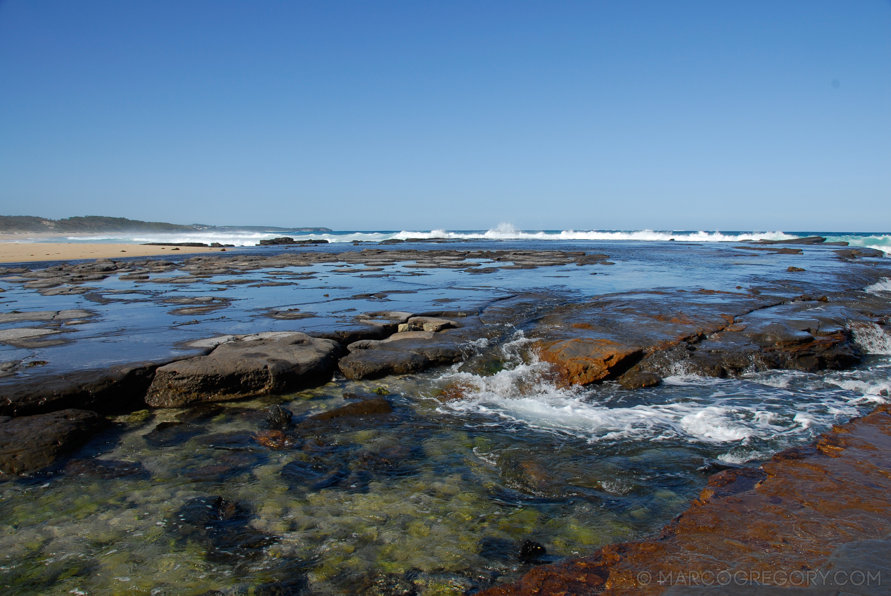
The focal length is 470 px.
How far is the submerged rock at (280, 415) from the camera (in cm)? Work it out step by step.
Opposite edges: (266, 416), (292, 416)
Physical span: about 25.6 cm
Span in pixels = 292 - 266 = 26 px
Distance = focal length * physical span / span in pixels = 470 * 25.6 / 26 = 462.8 cm
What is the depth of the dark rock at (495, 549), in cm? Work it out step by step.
Opposite edges: (478, 547), (517, 548)
Physical span: about 23.5 cm
Span in pixels = sqrt((517 - 478)^2 + (548 - 547)^2) = 39 px
Distance = focal length * physical span / span in pixels = 470 * 23.5 / 39 = 283.2 cm
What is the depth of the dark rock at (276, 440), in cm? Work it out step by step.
Opposite edges: (256, 433), (293, 444)
Physical span: about 35.0 cm
Span in pixels = sqrt((293 - 256)^2 + (444 - 433)^2) = 39 px
Distance = focal length * physical span / span in pixels = 470 * 35.0 / 39 = 421.8 cm
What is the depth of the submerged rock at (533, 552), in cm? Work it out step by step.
Opposite edges: (521, 545), (545, 553)
Physical span: about 15.2 cm
Span in pixels = sqrt((545 - 521)^2 + (553 - 545)^2) = 25 px
Distance = focal length * physical span / span in pixels = 470 * 15.2 / 25 = 285.8 cm
